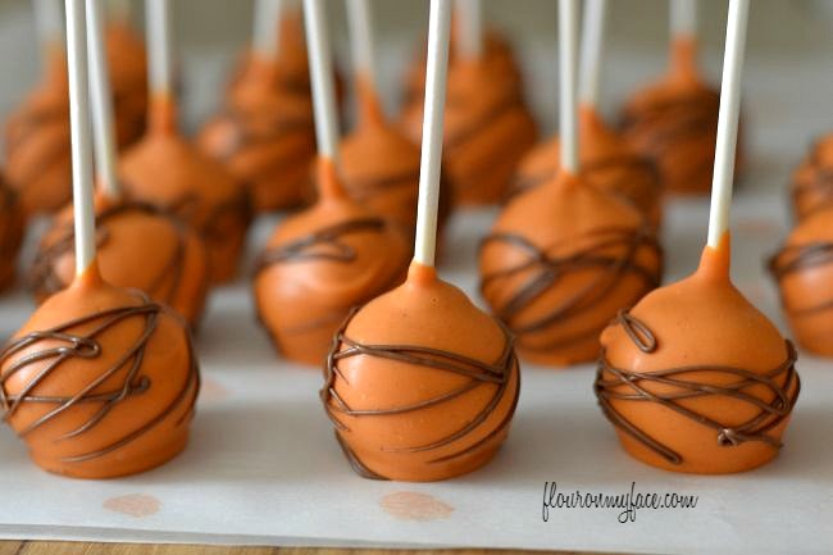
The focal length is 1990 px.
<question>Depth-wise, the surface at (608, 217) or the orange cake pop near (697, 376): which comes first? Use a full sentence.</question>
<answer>In the depth comparison of the surface at (608, 217) and the orange cake pop near (697, 376), the closer one is the orange cake pop near (697, 376).</answer>
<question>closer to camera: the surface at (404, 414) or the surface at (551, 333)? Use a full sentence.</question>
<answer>The surface at (404, 414) and the surface at (551, 333) differ in depth, and the closer of them is the surface at (404, 414).</answer>
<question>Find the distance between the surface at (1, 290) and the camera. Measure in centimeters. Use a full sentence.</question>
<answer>In camera coordinates, the surface at (1, 290) has a depth of 51.2 centimeters.</answer>
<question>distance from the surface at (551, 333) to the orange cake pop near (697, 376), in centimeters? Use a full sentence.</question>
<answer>Between the surface at (551, 333) and the orange cake pop near (697, 376), the distance is 6.9 centimeters.</answer>
